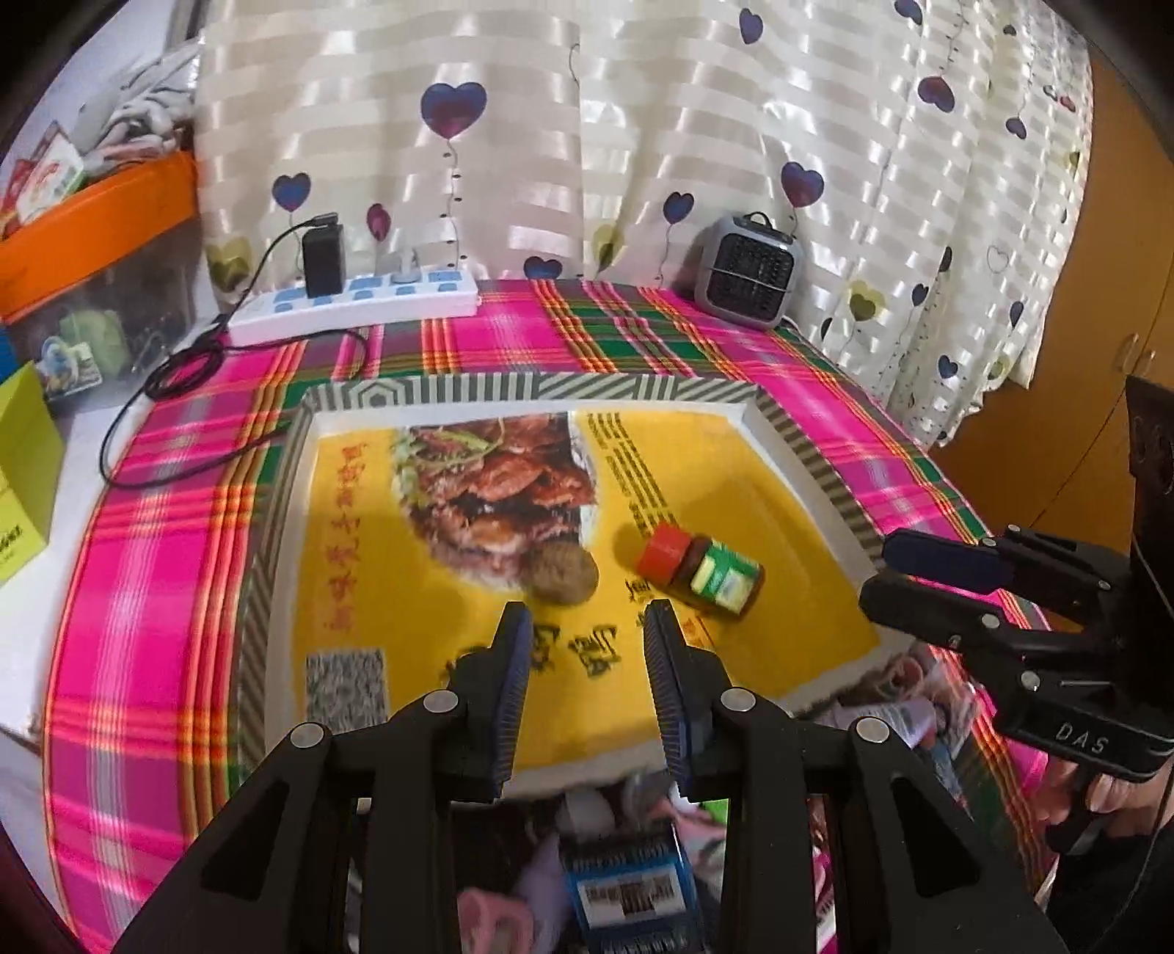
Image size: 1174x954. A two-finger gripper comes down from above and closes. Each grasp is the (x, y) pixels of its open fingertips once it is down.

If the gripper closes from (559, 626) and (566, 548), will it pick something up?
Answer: Yes

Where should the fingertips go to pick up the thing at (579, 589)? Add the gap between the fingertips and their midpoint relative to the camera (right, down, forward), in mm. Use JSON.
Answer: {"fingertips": [[552, 641], [567, 536]], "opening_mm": 58, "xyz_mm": [-12, 38, 201]}

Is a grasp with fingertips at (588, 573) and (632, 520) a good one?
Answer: No

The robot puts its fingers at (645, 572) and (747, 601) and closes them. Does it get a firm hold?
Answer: No

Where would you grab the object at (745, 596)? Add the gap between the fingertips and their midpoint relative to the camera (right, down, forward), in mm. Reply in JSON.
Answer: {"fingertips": [[627, 551], [759, 621]], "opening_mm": 73, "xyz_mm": [51, 42, 209]}

